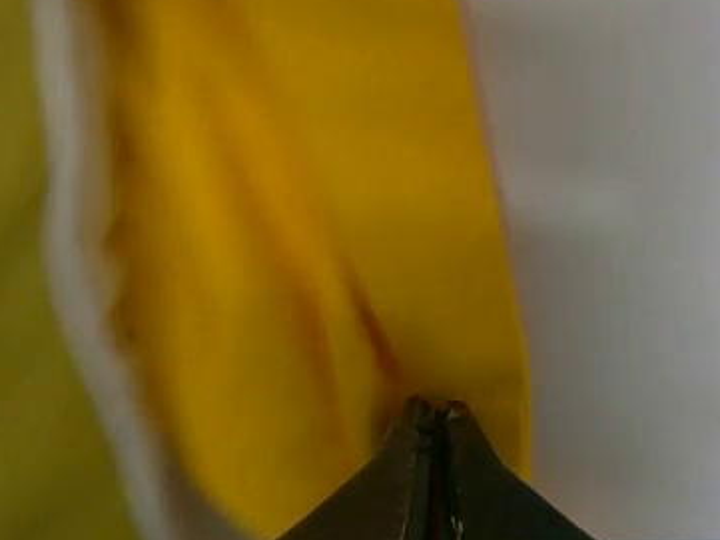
How far does the point at column 711, row 118 lie from the point of view of this shot in millimeters? No need to be exact. Leave out the unit.
127
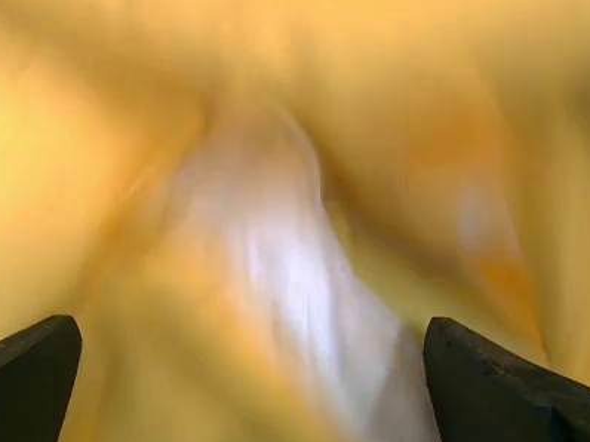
How far does the point at column 36, row 438 lie from the point of view of this shot in millimeters? No need to be exact. Leave out the unit.
120
